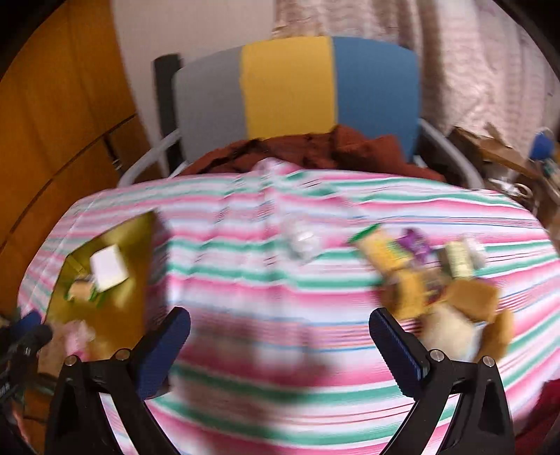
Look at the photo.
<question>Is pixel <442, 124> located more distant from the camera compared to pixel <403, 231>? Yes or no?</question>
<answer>yes</answer>
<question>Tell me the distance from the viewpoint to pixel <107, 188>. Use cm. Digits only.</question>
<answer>93.0</answer>
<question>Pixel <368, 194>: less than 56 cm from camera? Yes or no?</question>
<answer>yes</answer>
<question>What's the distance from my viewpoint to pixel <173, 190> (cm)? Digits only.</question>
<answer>44.3</answer>
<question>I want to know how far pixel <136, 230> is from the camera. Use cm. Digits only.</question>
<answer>32.7</answer>
